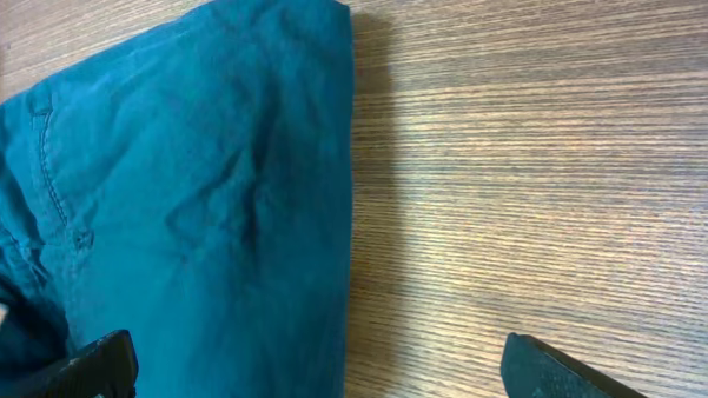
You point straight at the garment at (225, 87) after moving 2 inches left and 2 inches up.
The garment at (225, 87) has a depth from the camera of 8 inches.
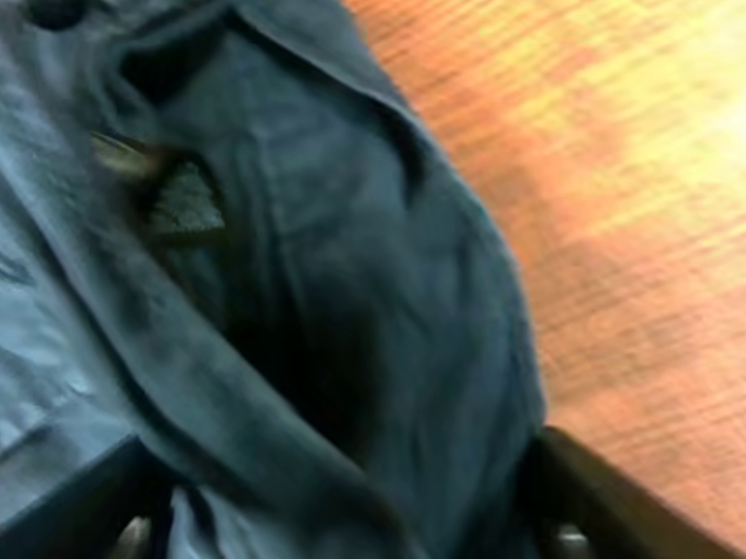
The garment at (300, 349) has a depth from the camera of 4 inches.
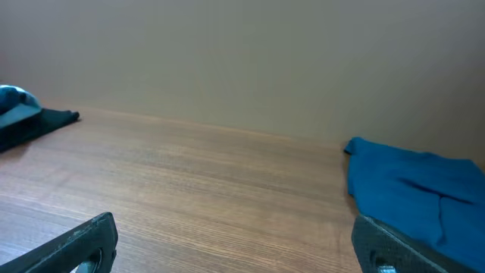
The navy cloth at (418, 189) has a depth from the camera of 16 inches.
